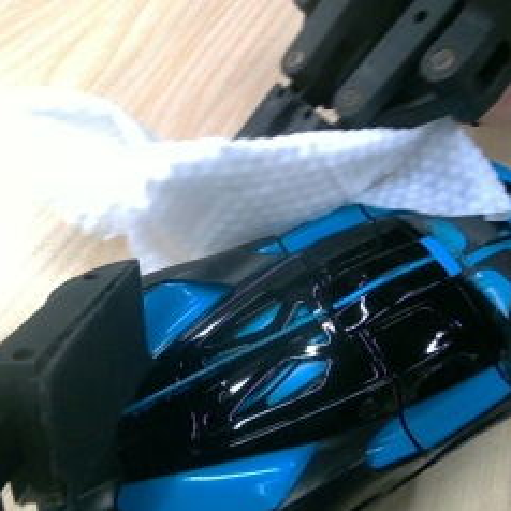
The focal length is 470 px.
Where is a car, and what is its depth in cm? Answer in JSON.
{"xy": [329, 374], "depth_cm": 9.1}
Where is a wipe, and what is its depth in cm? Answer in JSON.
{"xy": [196, 196], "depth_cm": 10.8}
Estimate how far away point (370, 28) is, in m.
0.129
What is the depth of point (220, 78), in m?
0.201
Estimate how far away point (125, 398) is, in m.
0.077
